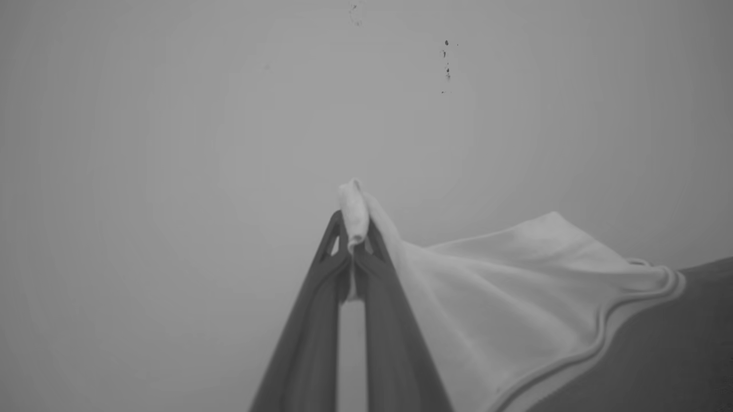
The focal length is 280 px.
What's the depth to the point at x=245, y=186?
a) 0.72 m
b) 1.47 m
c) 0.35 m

c) 0.35 m

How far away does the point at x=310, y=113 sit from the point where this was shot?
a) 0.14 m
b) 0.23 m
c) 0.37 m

c) 0.37 m

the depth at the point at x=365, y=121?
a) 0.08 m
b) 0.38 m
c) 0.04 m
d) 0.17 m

b) 0.38 m

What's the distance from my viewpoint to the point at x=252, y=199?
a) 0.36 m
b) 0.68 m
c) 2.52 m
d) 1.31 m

a) 0.36 m

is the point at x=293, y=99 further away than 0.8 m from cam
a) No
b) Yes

a) No

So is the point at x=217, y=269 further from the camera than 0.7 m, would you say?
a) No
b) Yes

a) No

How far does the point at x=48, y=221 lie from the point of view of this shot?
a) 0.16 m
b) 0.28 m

b) 0.28 m

